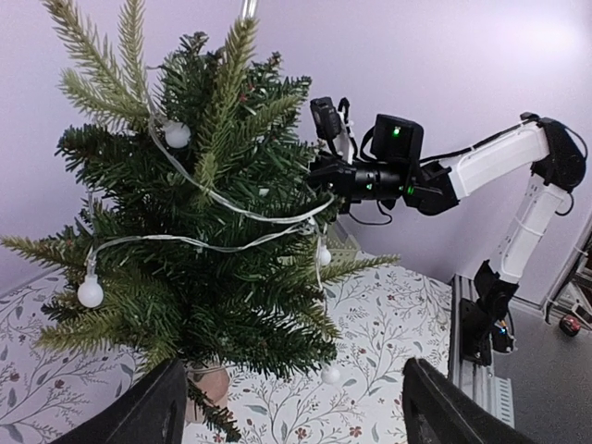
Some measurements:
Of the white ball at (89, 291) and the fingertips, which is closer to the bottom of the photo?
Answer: The fingertips are closer to the bottom edge than the white ball at (89, 291).
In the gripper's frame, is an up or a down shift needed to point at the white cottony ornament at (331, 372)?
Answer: In gripper coordinates, the vertical direction toward the white cottony ornament at (331, 372) is down.
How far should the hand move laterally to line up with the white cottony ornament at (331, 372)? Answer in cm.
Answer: It's 5.3 cm to the right.
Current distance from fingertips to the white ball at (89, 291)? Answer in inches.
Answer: The fingertips are 5.0 in from the white ball at (89, 291).
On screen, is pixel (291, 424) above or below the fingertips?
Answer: In the picture, pixel (291, 424) is below the fingertips.
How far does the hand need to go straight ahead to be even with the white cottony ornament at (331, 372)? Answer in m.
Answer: 0.214 m.
